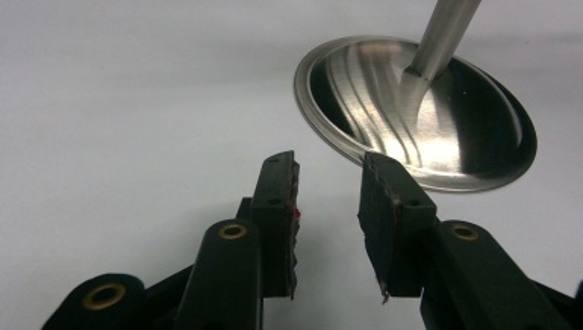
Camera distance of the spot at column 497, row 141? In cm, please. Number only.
18.0
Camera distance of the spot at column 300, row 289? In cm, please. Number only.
11.8
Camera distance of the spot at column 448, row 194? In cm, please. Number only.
15.6
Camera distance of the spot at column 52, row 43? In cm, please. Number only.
20.2
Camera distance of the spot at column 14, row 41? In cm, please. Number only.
19.8
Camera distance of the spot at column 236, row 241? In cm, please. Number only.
6.7
